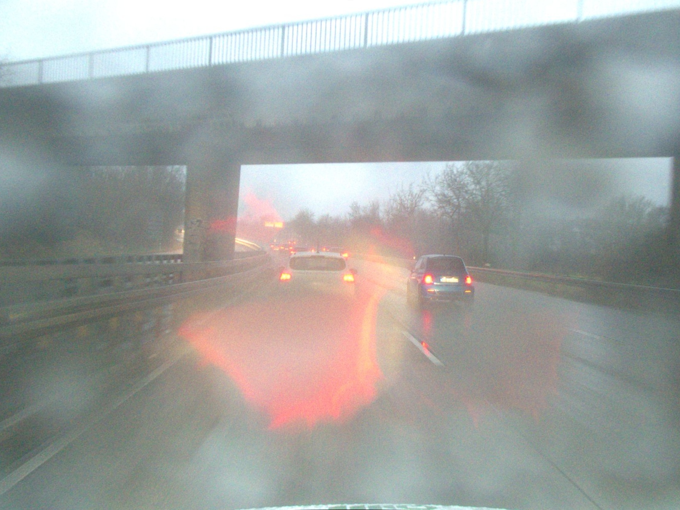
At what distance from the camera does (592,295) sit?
25.6 meters

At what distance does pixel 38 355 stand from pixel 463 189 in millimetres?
13053

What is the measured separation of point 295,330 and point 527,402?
7095 millimetres

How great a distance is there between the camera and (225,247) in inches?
1111

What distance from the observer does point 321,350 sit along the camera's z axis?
535 inches

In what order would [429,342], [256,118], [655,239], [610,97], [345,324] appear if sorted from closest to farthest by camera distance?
[345,324]
[610,97]
[429,342]
[256,118]
[655,239]

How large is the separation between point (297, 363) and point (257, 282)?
171 cm

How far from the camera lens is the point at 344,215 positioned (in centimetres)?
1379

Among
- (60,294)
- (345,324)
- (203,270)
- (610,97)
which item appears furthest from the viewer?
(203,270)

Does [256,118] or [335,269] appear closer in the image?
[335,269]

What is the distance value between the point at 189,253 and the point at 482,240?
9.94m

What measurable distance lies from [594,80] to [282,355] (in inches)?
355

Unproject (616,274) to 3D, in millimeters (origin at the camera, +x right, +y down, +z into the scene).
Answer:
(10883, 742, 26887)

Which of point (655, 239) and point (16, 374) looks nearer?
point (16, 374)

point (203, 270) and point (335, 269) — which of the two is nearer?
point (335, 269)

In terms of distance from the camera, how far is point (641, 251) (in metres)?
26.4

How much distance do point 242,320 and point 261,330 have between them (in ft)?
1.45

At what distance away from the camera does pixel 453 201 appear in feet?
63.0

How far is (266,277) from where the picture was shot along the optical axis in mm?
13634

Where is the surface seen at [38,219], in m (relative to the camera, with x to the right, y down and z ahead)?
(-20.86, -2.33, 47.64)

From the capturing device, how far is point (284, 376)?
13.5 metres

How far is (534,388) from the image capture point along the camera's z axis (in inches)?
311

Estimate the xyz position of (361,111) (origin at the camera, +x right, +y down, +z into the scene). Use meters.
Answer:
(0.59, -3.71, 18.59)
